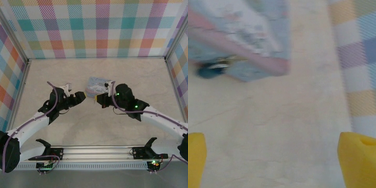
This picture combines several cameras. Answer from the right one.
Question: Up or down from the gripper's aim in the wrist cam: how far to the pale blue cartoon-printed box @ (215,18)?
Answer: Up: 2.7 centimetres

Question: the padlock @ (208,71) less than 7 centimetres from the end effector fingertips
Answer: Nope

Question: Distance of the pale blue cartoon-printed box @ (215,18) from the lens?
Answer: Around 19.8 centimetres

